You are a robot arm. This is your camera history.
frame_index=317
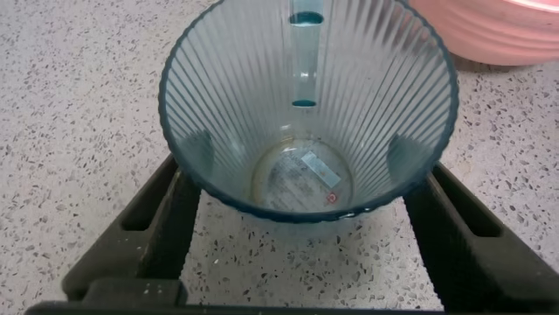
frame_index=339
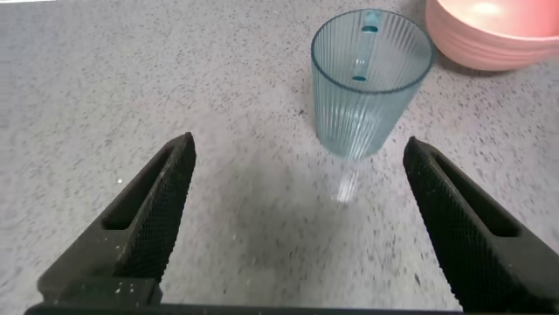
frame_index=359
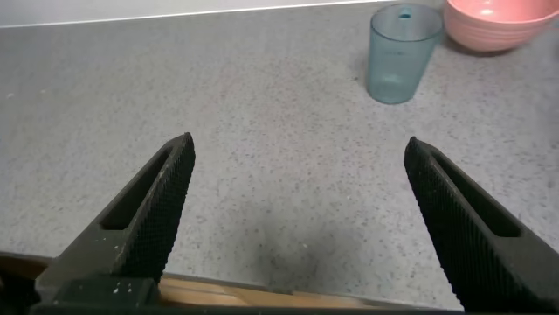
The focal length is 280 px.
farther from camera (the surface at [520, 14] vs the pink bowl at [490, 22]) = The surface at [520, 14].
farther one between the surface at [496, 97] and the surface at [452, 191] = The surface at [496, 97].
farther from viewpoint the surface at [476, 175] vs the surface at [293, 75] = The surface at [293, 75].
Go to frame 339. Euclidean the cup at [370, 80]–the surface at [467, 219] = 216 millimeters.
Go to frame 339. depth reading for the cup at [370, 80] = 272 millimeters.
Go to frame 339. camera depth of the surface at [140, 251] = 74 millimeters.
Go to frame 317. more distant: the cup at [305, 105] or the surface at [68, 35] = The surface at [68, 35].
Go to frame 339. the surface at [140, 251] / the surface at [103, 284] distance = 14 millimeters.
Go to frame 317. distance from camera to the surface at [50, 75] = 239 millimeters.
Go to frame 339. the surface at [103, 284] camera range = 61 millimeters.
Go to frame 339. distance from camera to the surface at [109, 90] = 365 millimeters.
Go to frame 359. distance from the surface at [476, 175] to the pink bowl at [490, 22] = 218 millimeters.
